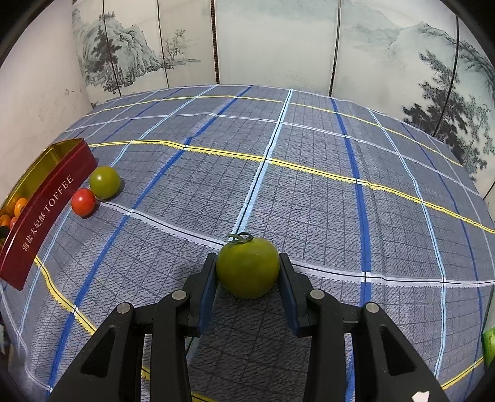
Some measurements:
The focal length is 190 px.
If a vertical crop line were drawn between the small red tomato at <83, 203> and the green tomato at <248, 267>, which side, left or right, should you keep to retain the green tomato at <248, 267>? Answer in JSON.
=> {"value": "right"}
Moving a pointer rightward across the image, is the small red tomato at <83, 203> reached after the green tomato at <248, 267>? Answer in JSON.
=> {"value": "no"}
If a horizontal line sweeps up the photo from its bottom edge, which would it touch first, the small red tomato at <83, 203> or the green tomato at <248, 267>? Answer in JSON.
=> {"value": "the green tomato"}
